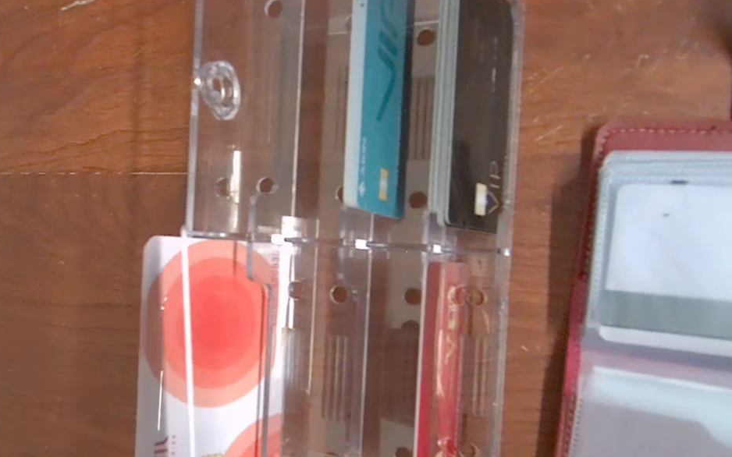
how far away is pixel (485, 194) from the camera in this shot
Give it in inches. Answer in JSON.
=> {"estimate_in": 9.1}
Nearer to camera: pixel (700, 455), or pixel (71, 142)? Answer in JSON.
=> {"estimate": "pixel (700, 455)"}
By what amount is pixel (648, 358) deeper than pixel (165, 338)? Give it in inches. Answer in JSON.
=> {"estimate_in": 3.0}
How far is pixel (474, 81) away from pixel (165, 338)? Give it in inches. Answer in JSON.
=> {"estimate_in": 5.6}
